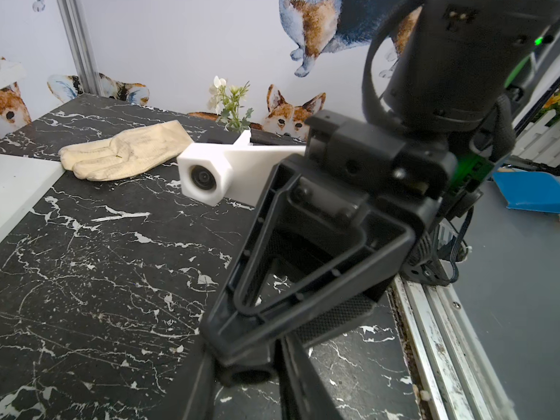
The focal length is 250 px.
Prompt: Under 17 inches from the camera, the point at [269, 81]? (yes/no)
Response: No.

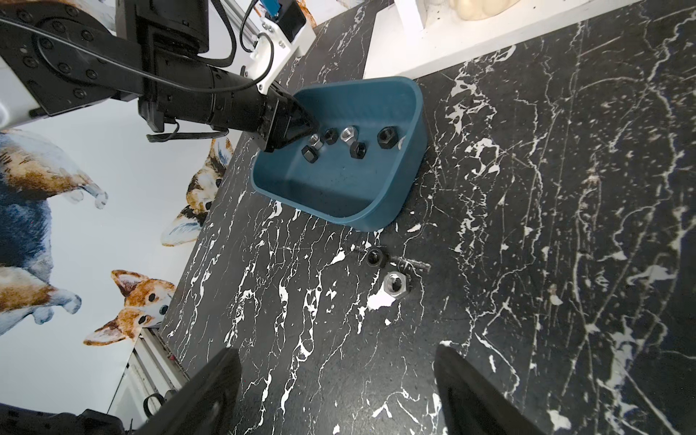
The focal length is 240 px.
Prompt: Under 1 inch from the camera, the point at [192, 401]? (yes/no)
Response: No.

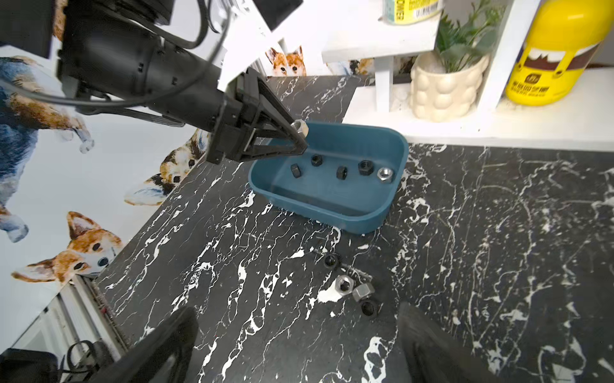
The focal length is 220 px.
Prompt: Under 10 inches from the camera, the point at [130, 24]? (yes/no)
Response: Yes.

